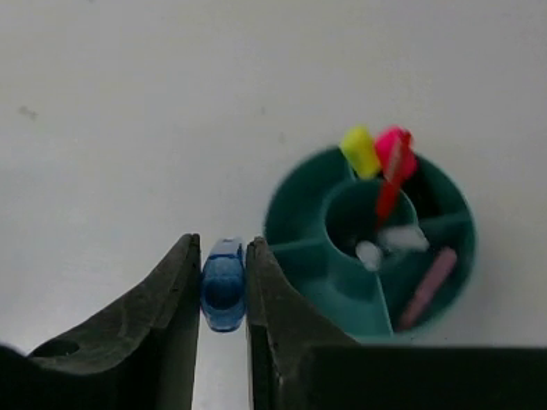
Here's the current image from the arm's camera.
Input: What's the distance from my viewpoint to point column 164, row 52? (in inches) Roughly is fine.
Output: 23 in
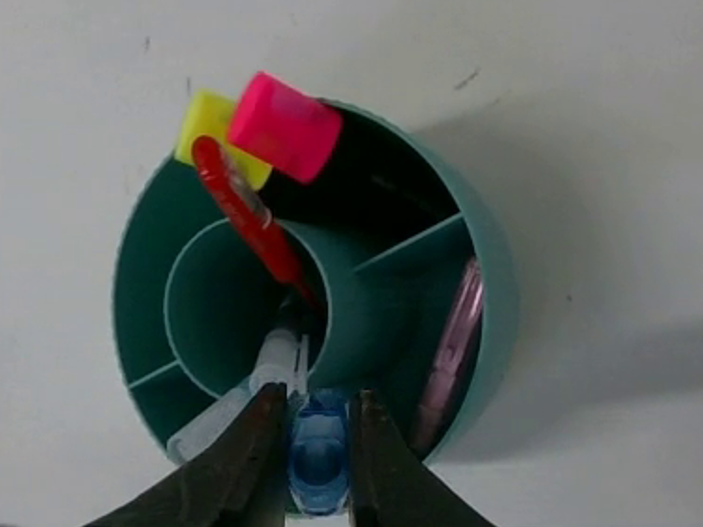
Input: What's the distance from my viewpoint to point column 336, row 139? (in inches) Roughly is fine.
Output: 10 in
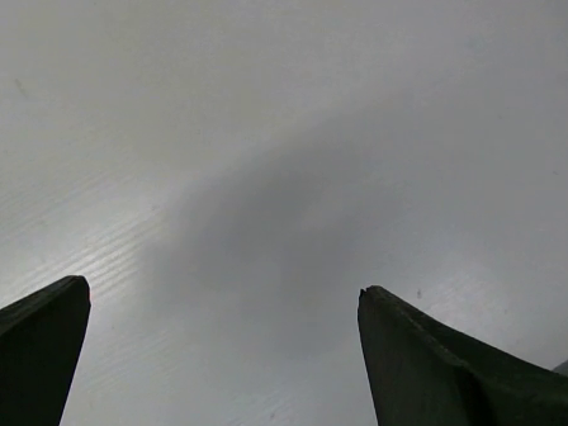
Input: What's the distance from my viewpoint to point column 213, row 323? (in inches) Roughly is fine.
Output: 14 in
